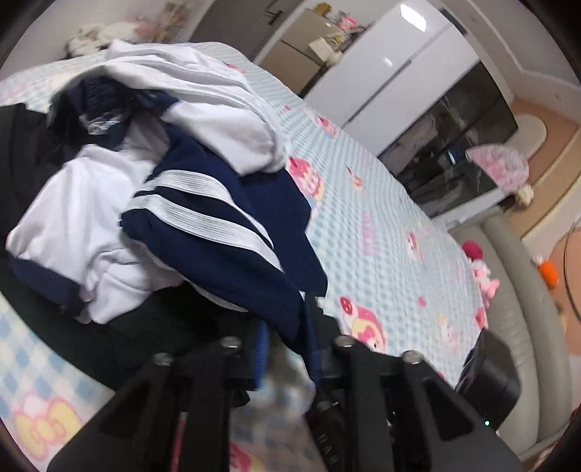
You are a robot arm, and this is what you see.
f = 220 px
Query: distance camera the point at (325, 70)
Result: Around 129.5 cm
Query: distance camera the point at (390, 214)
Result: Around 70.2 cm
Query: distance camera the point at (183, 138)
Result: Around 12.5 cm
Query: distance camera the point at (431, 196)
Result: Around 179.2 cm
